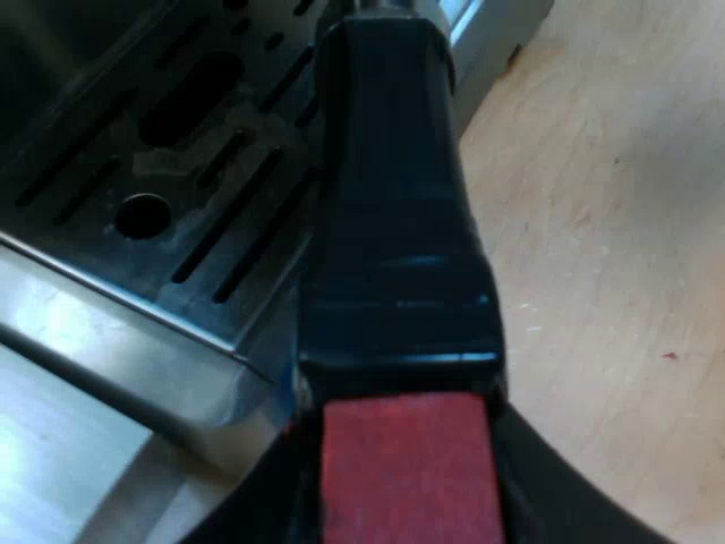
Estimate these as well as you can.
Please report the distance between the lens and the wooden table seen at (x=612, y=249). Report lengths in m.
approx. 0.308m

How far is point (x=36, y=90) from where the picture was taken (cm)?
approx. 24.7cm

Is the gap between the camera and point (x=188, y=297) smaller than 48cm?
yep

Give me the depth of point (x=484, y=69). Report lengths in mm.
approx. 307mm

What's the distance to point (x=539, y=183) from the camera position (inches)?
approx. 12.9in

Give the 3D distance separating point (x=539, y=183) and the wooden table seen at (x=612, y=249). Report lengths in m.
approx. 0.047m

